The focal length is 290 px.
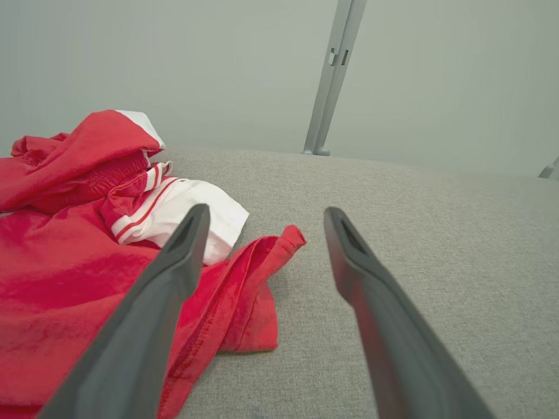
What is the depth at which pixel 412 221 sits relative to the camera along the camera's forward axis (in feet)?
1.134

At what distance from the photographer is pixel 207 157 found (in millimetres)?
402

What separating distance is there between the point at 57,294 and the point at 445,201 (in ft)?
1.447

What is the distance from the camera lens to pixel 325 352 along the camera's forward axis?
0.207m

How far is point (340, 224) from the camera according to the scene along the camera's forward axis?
0.316ft

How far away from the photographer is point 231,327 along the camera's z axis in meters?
0.181

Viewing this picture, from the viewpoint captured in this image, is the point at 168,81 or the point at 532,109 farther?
the point at 532,109

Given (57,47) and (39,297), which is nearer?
(39,297)

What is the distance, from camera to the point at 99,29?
1.675 ft

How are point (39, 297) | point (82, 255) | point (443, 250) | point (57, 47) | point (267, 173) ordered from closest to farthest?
point (39, 297)
point (82, 255)
point (443, 250)
point (267, 173)
point (57, 47)

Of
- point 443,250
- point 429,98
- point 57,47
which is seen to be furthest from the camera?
point 429,98

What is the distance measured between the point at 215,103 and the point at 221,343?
1.936 ft

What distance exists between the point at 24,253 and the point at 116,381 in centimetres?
20.7

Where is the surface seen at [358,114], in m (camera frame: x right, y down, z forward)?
(0.207, -0.249, 0.761)

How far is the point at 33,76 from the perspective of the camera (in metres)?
0.525

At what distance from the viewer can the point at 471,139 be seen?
2.873ft

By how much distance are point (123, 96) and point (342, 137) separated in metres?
0.558

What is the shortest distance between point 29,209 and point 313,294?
26.0 centimetres

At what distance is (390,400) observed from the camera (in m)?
0.063

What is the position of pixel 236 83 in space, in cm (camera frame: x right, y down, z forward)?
(-10.0, -28.8, 63.4)

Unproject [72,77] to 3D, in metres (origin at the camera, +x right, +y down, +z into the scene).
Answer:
(-0.437, -0.281, 0.545)

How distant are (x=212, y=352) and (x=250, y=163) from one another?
281 millimetres

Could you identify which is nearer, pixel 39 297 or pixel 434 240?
pixel 39 297
